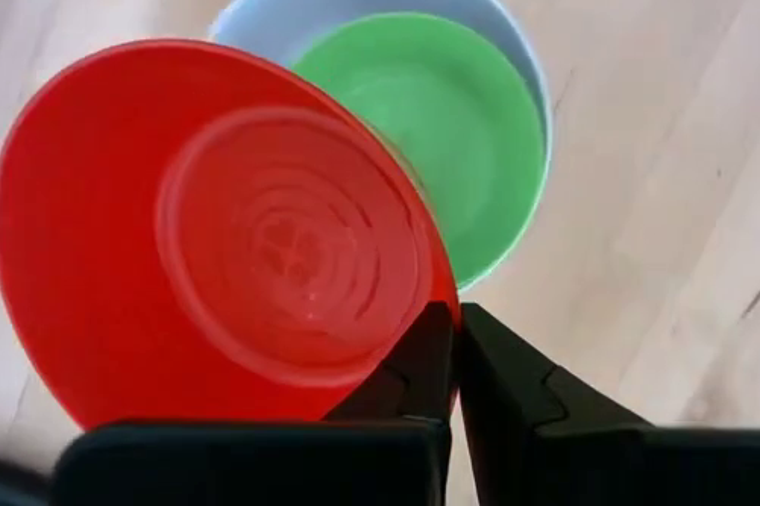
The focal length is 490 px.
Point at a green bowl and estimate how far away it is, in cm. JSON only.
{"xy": [408, 67], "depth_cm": 23.9}
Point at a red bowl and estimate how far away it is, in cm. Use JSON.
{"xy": [223, 268], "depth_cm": 14.5}
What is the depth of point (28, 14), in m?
0.26
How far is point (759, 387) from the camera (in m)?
0.31
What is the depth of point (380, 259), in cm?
13.7
